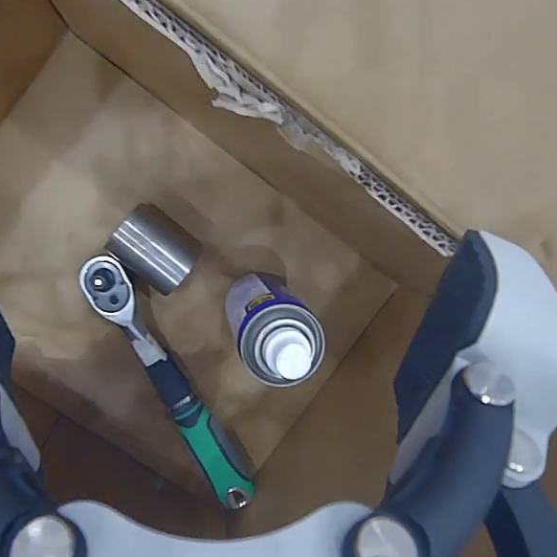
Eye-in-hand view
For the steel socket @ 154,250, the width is 52 mm.
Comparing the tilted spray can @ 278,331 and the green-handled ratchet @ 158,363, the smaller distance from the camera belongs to the tilted spray can.
